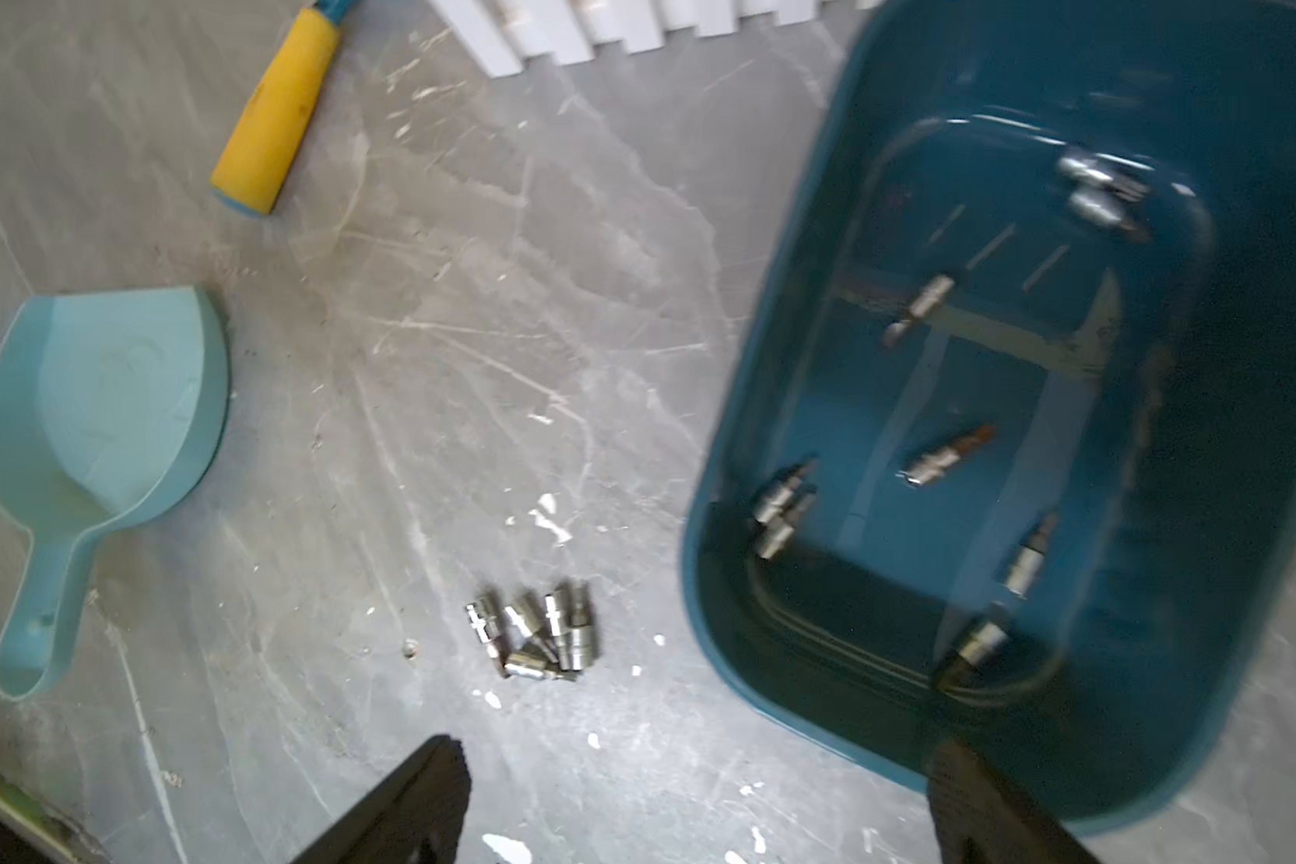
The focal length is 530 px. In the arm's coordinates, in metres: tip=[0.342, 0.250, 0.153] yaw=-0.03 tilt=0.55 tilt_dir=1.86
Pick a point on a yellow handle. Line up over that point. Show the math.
Yellow handle: pixel (260, 153)
Where the gripper would land: (745, 621)
Offset right in the image: about -0.251 m
Offset up in the image: about 0.208 m
Image right, in the arm's axes = (cos(yaw), sin(yaw)) = (cos(-0.03), sin(-0.03)) = (1.000, -0.030)
Image up, in the arm's axes = (-sin(yaw), cos(yaw)) = (0.030, 1.000)
Move = offset right * image right + offset up * image up = -0.251 * (1.000, -0.030) + 0.208 * (0.030, 1.000) = (-0.245, 0.216) m
Target = tip + move = (0.342, 0.250) + (-0.245, 0.216) = (0.097, 0.466) m
Length of the move = sqrt((-0.245)^2 + 0.216^2) = 0.327 m
Lined up before the move (within 0.02 m)? 0.327 >= 0.02, so no
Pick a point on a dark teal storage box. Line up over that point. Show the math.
Dark teal storage box: pixel (1163, 367)
Where the gripper would land: (745, 621)
Offset right in the image: about 0.160 m
Offset up in the image: about 0.094 m
Image right, in the arm's axes = (cos(yaw), sin(yaw)) = (cos(-0.03), sin(-0.03)) = (1.000, -0.030)
Image up, in the arm's axes = (-sin(yaw), cos(yaw)) = (0.030, 1.000)
Move = offset right * image right + offset up * image up = 0.160 * (1.000, -0.030) + 0.094 * (0.030, 1.000) = (0.163, 0.089) m
Target = tip + move = (0.342, 0.250) + (0.163, 0.089) = (0.505, 0.339) m
Length of the move = sqrt(0.163^2 + 0.089^2) = 0.186 m
Lined up before the move (within 0.02 m)? 0.186 >= 0.02, so no
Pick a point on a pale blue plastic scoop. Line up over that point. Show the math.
Pale blue plastic scoop: pixel (104, 416)
Where the gripper would land: (745, 621)
Offset right in the image: about -0.375 m
Offset up in the image: about 0.086 m
Image right, in the arm's axes = (cos(yaw), sin(yaw)) = (cos(-0.03), sin(-0.03)) = (1.000, -0.030)
Image up, in the arm's axes = (-sin(yaw), cos(yaw)) = (0.030, 1.000)
Move = offset right * image right + offset up * image up = -0.375 * (1.000, -0.030) + 0.086 * (0.030, 1.000) = (-0.372, 0.097) m
Target = tip + move = (0.342, 0.250) + (-0.372, 0.097) = (-0.030, 0.347) m
Length of the move = sqrt((-0.372)^2 + 0.097^2) = 0.384 m
Lined up before the move (within 0.02 m)? 0.384 >= 0.02, so no
